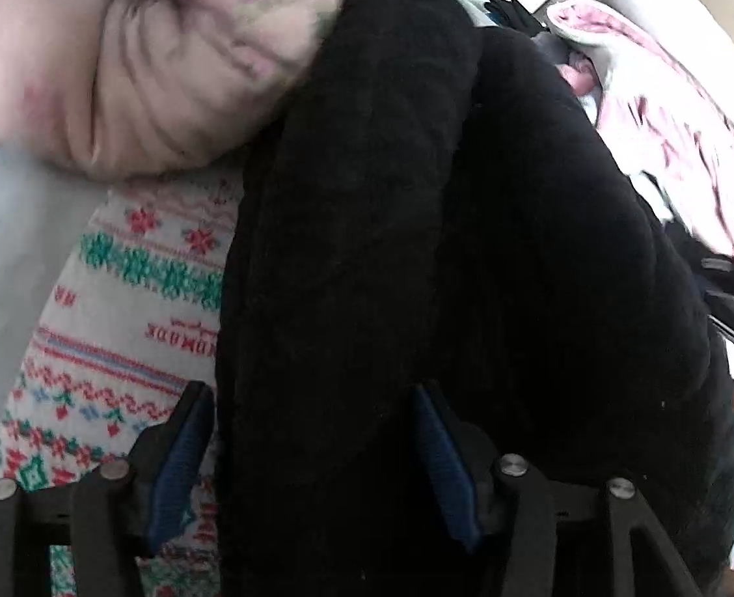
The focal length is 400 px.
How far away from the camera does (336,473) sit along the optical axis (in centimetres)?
10.1

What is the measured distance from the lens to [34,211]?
129 mm

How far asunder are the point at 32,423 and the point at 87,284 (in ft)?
0.202

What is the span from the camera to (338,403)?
4.12 inches

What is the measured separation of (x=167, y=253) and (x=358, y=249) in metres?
0.097

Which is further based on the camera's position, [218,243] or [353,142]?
[218,243]

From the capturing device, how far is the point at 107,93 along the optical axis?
12.7cm

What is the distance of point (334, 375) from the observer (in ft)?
0.346

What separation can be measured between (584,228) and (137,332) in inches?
6.97

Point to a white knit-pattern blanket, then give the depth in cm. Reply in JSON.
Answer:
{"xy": [118, 348], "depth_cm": 13.3}

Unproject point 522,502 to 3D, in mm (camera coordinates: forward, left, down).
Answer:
(67, -31, 39)

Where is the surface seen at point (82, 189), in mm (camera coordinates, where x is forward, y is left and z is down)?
(148, 131, -52)

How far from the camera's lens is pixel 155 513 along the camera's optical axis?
61 millimetres

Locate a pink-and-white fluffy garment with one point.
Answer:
[684,140]

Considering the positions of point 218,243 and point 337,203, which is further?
point 218,243

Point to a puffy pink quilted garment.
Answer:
(66, 29)

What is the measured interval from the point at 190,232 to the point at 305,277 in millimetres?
92

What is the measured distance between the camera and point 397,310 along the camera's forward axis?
4.60 inches

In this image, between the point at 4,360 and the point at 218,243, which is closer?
the point at 4,360

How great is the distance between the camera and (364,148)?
0.120 meters

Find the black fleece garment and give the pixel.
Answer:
[424,270]
